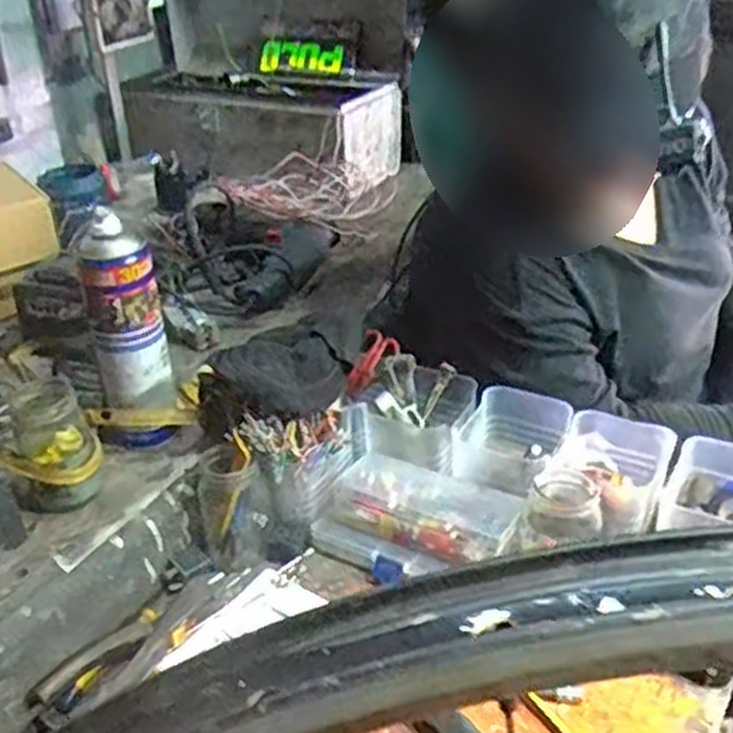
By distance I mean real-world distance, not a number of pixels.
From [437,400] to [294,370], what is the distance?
6.50 inches

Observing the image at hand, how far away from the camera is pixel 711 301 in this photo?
0.989 meters

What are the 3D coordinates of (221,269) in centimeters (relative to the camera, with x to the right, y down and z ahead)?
(-18.9, -12.5, 107.8)

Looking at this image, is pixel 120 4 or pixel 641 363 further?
pixel 120 4

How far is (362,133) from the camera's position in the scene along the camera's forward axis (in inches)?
50.97

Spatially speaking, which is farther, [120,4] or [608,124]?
[120,4]

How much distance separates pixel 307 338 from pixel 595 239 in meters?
0.324

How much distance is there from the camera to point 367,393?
858 millimetres

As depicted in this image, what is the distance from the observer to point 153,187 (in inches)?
53.44

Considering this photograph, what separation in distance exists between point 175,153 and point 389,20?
1.405 ft

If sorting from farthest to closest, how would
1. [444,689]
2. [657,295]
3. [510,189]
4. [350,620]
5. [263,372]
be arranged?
[657,295], [510,189], [263,372], [350,620], [444,689]

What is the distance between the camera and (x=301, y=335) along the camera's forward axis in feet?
2.500

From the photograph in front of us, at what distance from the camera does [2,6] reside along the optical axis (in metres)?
1.243

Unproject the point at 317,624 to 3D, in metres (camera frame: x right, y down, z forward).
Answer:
(-0.011, 0.055, 0.174)

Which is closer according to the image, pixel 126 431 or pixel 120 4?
pixel 126 431

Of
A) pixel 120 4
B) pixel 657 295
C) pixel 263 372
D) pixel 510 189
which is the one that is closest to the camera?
pixel 263 372

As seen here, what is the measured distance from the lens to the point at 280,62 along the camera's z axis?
150.5 cm

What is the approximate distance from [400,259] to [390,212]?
16.8 centimetres

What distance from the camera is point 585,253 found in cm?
88.0

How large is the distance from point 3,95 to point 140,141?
236mm

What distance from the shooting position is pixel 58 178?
3.949ft

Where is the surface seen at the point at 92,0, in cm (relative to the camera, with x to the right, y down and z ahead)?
(-40.7, -53.9, 124.6)

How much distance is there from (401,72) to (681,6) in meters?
0.757
